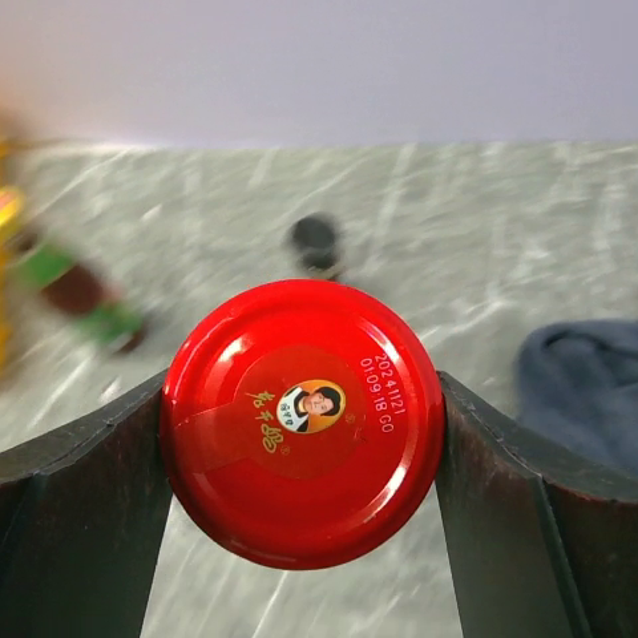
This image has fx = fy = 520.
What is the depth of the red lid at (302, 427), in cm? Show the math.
True span ≈ 6.4 cm
Endpoints: (302, 281), (302, 568)
Apparent span = 568 − 281 = 287 px
Distance = focal length × true span ÷ apparent span = 520 × 6.4 ÷ 287 = 11.6 cm
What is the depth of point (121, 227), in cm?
55.1
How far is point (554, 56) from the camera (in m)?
0.47
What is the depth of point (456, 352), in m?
0.46
